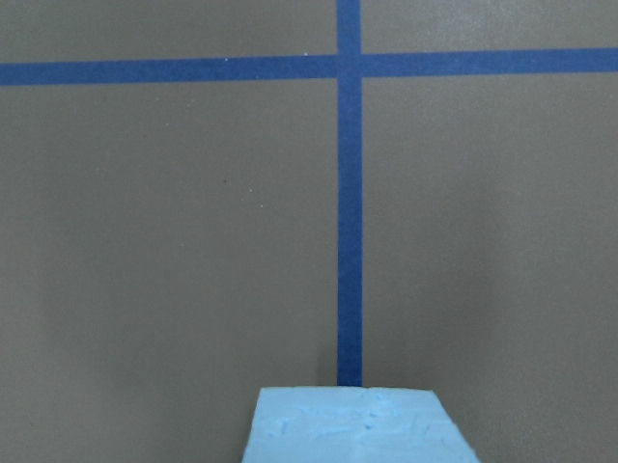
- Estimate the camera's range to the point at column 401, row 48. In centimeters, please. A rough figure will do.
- 18 centimeters
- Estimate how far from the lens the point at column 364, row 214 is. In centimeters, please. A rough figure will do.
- 18 centimeters
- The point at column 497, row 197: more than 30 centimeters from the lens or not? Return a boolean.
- false
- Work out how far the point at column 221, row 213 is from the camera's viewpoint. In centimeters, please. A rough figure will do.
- 18 centimeters
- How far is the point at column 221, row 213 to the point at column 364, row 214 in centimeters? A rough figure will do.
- 6 centimeters
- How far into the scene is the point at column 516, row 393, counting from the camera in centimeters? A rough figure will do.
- 17 centimeters
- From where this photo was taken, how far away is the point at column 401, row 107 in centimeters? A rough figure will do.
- 18 centimeters
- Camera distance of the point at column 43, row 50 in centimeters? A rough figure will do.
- 19 centimeters
